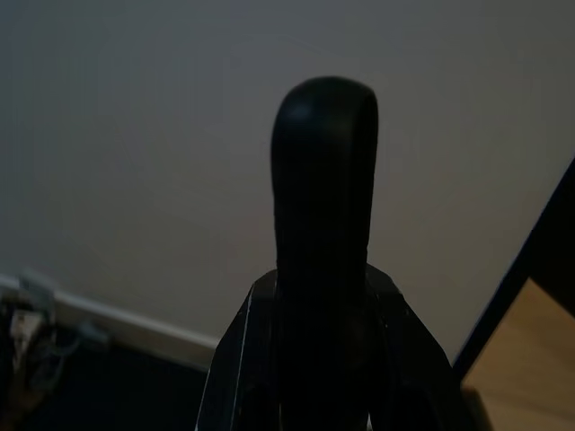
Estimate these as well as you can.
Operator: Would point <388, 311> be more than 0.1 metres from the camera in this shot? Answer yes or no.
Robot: no
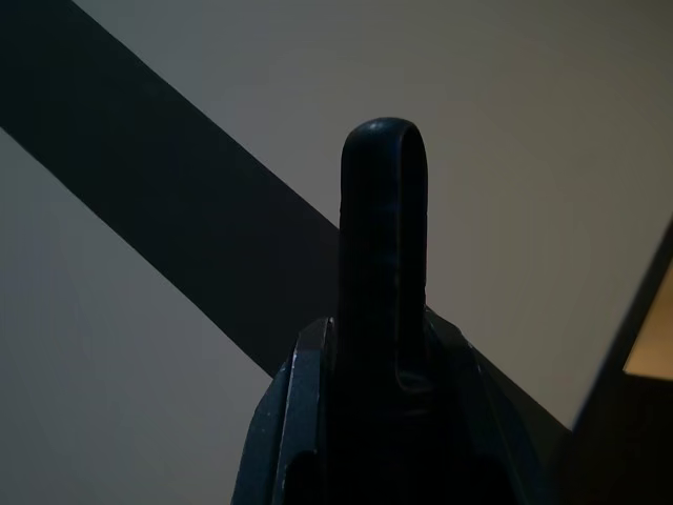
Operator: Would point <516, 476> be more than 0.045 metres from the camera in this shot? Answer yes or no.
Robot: yes
